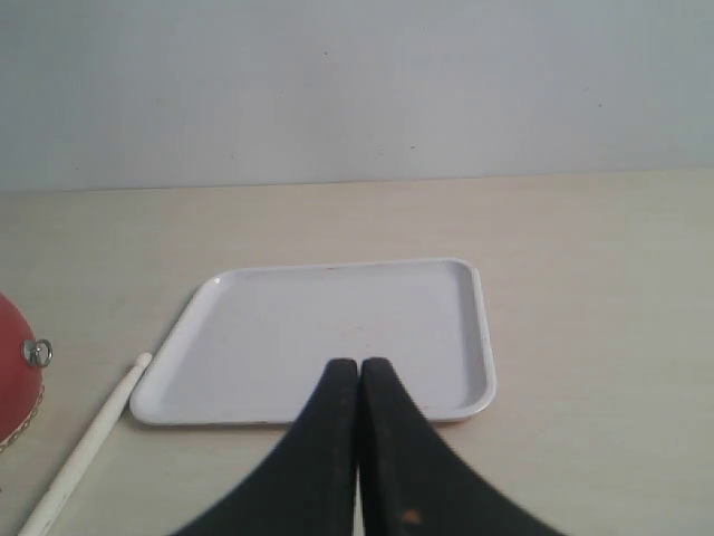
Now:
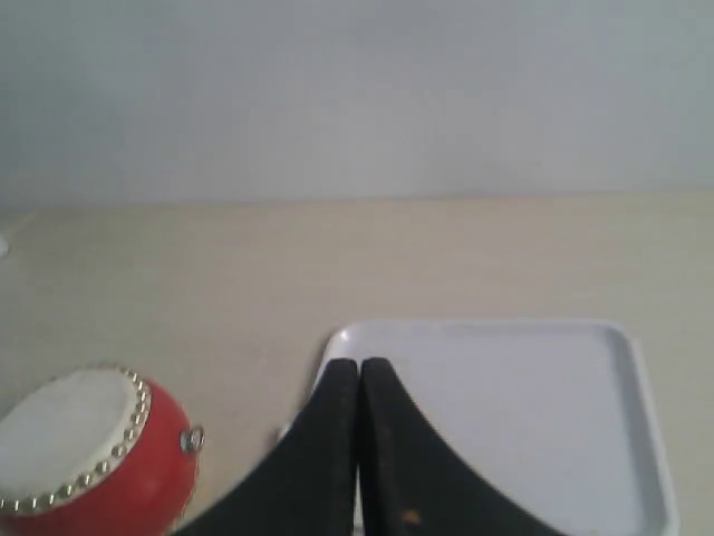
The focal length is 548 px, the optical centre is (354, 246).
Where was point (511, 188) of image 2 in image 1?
[384, 174]
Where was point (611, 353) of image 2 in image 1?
[455, 280]
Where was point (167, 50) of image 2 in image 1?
[59, 27]
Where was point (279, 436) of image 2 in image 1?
[137, 364]
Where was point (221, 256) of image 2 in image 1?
[98, 232]
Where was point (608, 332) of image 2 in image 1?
[455, 265]
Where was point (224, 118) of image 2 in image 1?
[113, 99]
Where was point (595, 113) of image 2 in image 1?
[451, 101]
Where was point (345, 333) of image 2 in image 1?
[218, 279]
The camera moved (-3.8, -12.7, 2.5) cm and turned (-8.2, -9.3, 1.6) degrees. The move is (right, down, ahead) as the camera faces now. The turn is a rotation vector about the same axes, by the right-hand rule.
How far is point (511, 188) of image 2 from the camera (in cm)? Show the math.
In image 1: (384, 174)
Lens distortion: small
Corrected for the turn = (384, 174) rotated by (8.2, 9.3, -1.6) degrees = (474, 87)
Parallax in y = 87 − 188 = -101 px
Pixels from centre = 87 − 246 = -159 px
Depth = (focal length × move down − pixels from centre × move ahead) ÷ parallax = (548 × (-12.7) − (-159) × 2.5) ÷ (-101) = (-6959.6 − (-397.5)) ÷ (-101) = -6562.1 ÷ (-101) = 65.0 cm
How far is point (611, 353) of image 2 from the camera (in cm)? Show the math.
In image 1: (455, 280)
Lens distortion: small
Corrected for the turn = (455, 280) rotated by (8.2, 9.3, -1.6) degrees = (551, 197)
Parallax in y = 197 − 353 = -156 px
Pixels from centre = 197 − 246 = -49 px
Depth = (focal length × move down − pixels from centre × move ahead) ÷ parallax = (548 × (-12.7) − (-49) × 2.5) ÷ (-156) = (-6959.6 − (-122.5)) ÷ (-156) = -6837.1 ÷ (-156) = 43.8 cm
